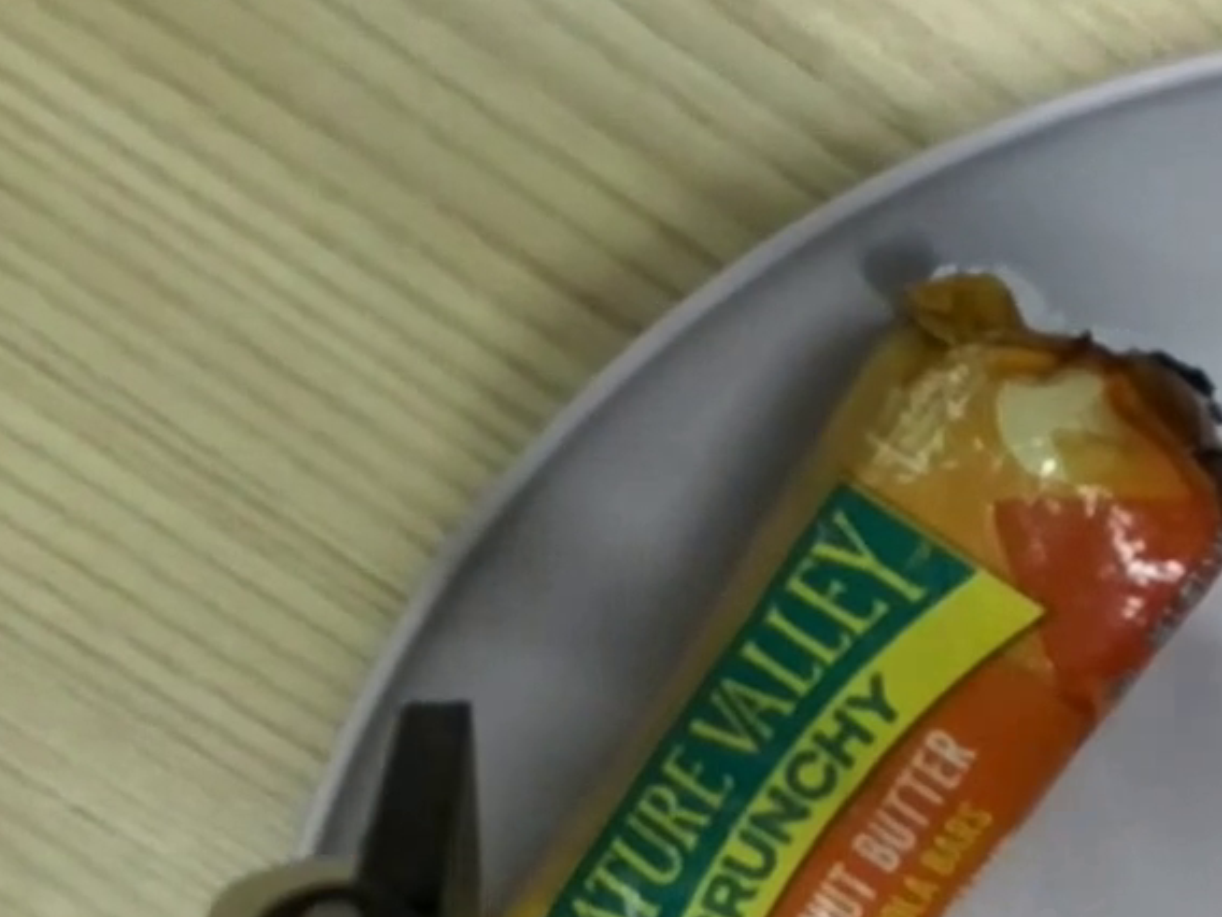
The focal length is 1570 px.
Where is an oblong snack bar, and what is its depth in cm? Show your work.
Position in the image: (995, 539)
Opposite edges: (728, 593), (1038, 796)
Span in the image = √((1038 - 728)² + (796 - 593)²) = 371 px
Real span ≈ 3.8 cm
Distance from the camera = focal length × real span / span in the image = 1570 × 3.8 / 371 = 16.1 cm
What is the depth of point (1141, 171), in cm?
16.7
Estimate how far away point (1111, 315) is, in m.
0.175
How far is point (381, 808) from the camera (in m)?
0.135
